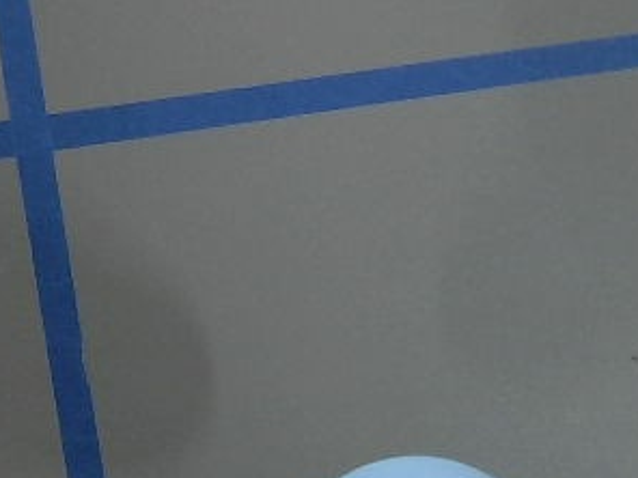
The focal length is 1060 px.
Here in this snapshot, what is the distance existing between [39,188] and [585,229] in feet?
0.510

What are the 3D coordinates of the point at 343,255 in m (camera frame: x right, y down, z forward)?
(0.007, 0.004, 0.296)

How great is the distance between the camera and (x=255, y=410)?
293 millimetres

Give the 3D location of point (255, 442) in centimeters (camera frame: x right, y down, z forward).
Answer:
(-1.8, 5.6, 29.3)

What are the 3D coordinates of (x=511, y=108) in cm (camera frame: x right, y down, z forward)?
(5.6, -3.8, 30.4)

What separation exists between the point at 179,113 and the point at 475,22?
0.290 feet

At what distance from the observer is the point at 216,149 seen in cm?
28.9

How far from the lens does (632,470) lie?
316 millimetres

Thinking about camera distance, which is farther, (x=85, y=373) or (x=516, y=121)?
(x=516, y=121)

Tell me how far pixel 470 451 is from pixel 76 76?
15.3cm

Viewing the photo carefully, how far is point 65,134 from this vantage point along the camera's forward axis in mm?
281

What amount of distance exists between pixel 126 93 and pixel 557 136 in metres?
0.124

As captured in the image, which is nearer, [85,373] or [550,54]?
[85,373]

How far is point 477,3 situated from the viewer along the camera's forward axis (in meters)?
0.302

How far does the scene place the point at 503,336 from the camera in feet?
1.004

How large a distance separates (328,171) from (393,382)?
63 mm

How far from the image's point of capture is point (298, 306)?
29.4 cm

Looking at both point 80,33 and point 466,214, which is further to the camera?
point 466,214

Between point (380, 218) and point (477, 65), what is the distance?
52 millimetres

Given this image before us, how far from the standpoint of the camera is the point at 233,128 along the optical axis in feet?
0.949

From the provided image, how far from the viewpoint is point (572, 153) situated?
0.308 metres
